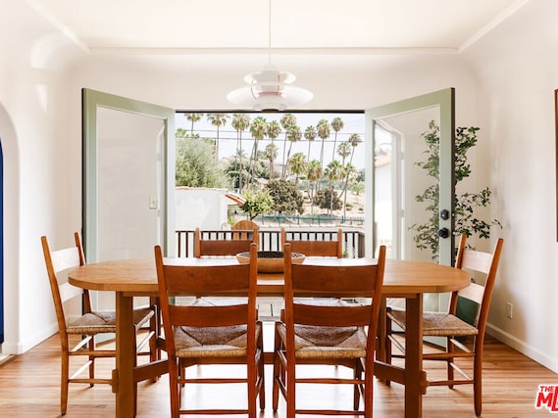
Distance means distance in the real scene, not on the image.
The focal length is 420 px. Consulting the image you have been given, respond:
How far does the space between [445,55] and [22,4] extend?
3.33 meters

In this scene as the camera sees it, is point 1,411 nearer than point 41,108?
Yes

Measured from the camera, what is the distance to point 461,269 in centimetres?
251

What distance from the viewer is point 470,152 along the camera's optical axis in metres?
3.94

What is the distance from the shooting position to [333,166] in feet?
46.6

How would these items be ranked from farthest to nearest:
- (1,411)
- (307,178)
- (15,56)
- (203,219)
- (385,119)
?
(307,178), (203,219), (385,119), (15,56), (1,411)

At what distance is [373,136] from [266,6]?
1545mm

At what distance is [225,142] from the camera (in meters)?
12.5

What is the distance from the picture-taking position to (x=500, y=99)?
11.8 ft

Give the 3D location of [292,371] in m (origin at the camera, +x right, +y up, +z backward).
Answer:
(0.06, -0.71, -1.85)

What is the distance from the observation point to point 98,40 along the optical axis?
3540mm

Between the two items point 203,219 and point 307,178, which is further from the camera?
point 307,178

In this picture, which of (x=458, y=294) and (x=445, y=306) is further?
(x=445, y=306)

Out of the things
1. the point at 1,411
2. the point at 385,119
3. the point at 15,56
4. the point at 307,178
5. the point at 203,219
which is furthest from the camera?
the point at 307,178

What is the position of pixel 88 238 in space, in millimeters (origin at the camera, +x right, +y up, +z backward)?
(-1520, -235, -3348)

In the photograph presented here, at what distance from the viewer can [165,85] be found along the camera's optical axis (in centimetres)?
406

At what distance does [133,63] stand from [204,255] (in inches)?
82.2

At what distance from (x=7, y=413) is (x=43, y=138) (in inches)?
85.4

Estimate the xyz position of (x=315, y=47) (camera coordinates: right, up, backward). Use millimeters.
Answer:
(314, 1407, -3694)

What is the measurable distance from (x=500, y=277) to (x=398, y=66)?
2081 millimetres

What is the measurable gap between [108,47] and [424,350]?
367cm

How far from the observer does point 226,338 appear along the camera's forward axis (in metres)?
2.07

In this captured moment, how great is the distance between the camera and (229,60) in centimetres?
382
